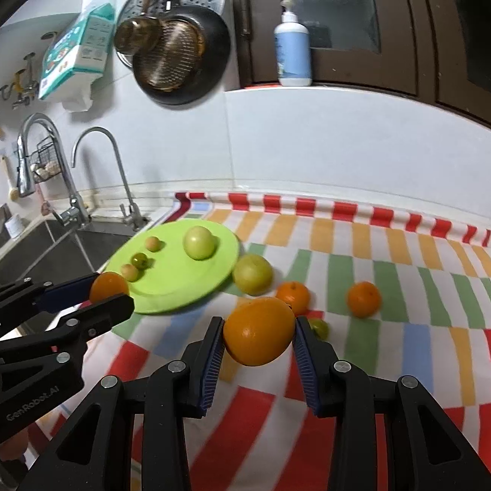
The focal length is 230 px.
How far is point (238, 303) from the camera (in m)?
0.281
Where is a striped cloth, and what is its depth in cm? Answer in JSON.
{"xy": [453, 323], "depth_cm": 21.6}
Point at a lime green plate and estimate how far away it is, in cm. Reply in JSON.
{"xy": [176, 280], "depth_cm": 31.6}
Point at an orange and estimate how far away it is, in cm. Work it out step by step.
Location: (260, 328)
Endpoints: (226, 348), (293, 315)
Size in the image = sqrt((293 - 226)**2 + (348 - 315)**2) = 75 px
True size ~ 3.5 cm
Depth = focal length * true size / size in the image = 230 * 3.5 / 75 = 10.7 cm
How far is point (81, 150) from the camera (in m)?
0.518
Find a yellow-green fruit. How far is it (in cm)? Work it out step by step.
Location: (254, 273)
Endpoints: (235, 265), (271, 284)
Size in the image = sqrt((271 - 235)**2 + (284 - 265)**2) = 41 px
True size ~ 4.8 cm
Depth = focal length * true size / size in the image = 230 * 4.8 / 41 = 26.9 cm
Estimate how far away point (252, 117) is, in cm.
37.0
